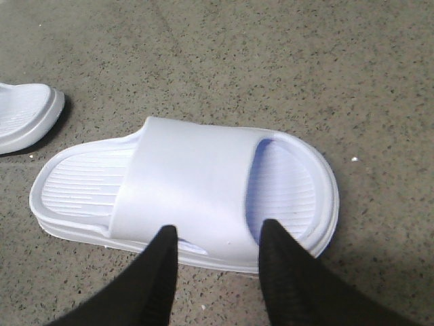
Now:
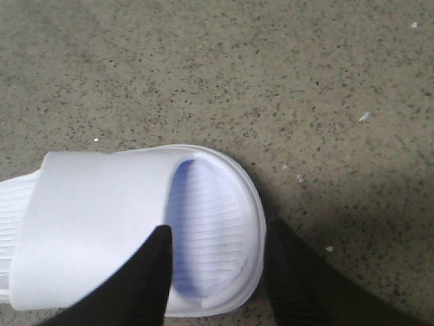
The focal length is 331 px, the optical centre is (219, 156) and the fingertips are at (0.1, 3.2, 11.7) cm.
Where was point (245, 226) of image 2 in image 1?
[317, 198]
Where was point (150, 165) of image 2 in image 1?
[237, 136]
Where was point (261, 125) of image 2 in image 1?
[334, 121]
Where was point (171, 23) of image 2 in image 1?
[255, 30]
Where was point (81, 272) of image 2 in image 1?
[172, 210]
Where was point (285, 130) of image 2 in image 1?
[357, 128]
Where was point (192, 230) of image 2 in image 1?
[266, 198]
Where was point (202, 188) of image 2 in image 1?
[277, 165]
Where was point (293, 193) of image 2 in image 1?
[361, 182]
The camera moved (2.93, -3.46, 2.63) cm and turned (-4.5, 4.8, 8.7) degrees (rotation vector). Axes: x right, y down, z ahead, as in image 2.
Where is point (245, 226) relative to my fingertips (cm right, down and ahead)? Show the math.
In image 1: (317, 198)
Lens distortion: small
With the camera's turn undone = (317, 198) rotated by (4.5, -4.8, -8.7) degrees = (290, 158)
Shift in y = 158 - 226 = -68 px
Pixels from centre = 158 - 156 = 2 px
Depth = (focal length × move down - pixels from centre × move ahead) / shift = (331 × (-3.46) - 2 × 2.63) / (-68) = (-1145.26 - 5.26) / (-68) = -1150.52 / (-68) = 16.9 cm
Right of the camera = (x - centre x) × depth / focal length = (245 - 219) × 16.9 / 331 = 1.3 cm
Down from the camera = (y - centre y) × depth / focal length = (226 - 156) × 16.9 / 331 = 3.6 cm
Offset = (right, down, depth) - fingertips = (1.3, 3.6, 16.9) - (0.1, 3.2, 11.7) = (1.2, 0.4, 5.2) cm
Is that point where the fingertips would close? no
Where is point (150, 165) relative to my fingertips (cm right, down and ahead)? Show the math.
In image 1: (237, 136)
Lens distortion: small
With the camera's turn undone = (237, 136) rotated by (4.5, -4.8, -8.7) degrees = (204, 109)
Shift in y = 109 - 165 = -56 px
Pixels from centre = 109 - 156 = -47 px
Depth = (focal length × move down - pixels from centre × move ahead) / shift = (331 × (-3.46) - (-47) × 2.63) / (-56) = (-1145.26 - (-123.61)) / (-56) = -1021.65 / (-56) = 18.2 cm
Right of the camera = (x - centre x) × depth / focal length = (150 - 219) × 18.2 / 331 = -3.8 cm
Down from the camera = (y - centre y) × depth / focal length = (165 - 156) × 18.2 / 331 = 0.5 cm
Offset = (right, down, depth) - fingertips = (-3.8, 0.5, 18.2) - (0.1, 3.2, 11.7) = (-3.9, -2.7, 6.5) cm
Is that point where the fingertips would close? no
